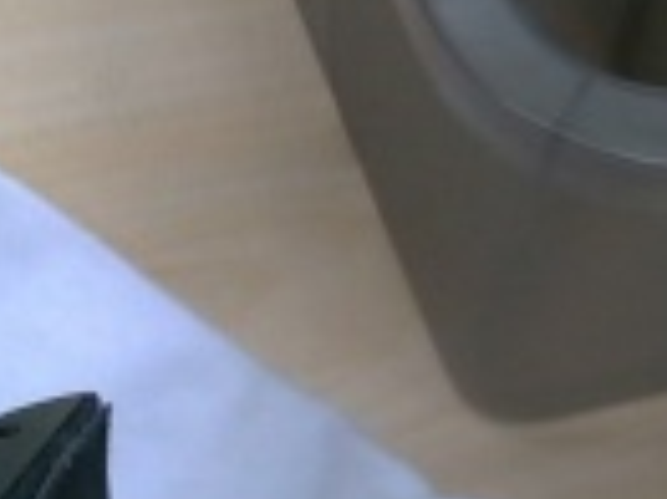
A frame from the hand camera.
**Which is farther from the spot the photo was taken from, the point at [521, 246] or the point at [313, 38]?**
The point at [313, 38].

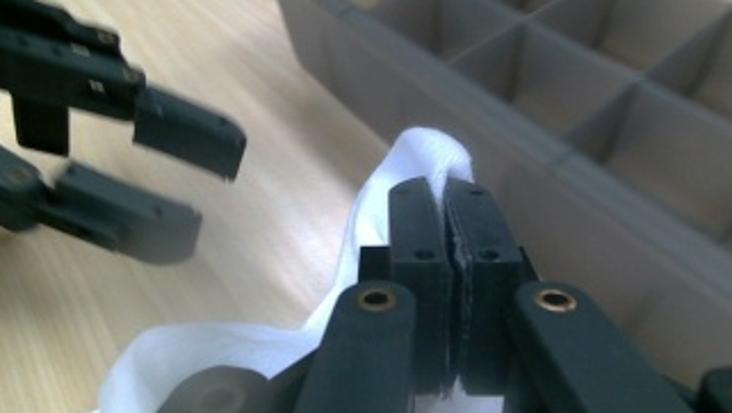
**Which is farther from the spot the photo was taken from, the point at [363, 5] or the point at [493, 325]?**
The point at [363, 5].

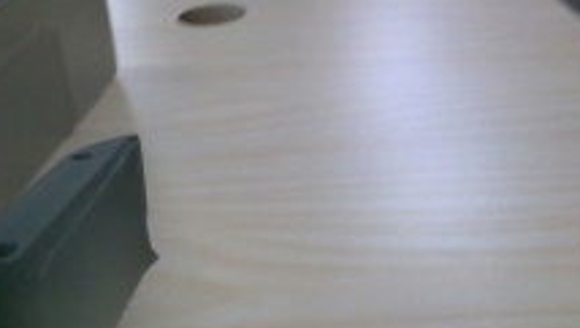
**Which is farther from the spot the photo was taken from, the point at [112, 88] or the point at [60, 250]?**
The point at [112, 88].

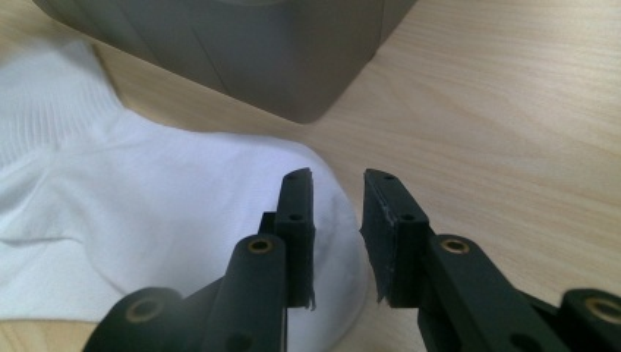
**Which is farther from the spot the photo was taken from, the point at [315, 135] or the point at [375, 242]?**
The point at [315, 135].

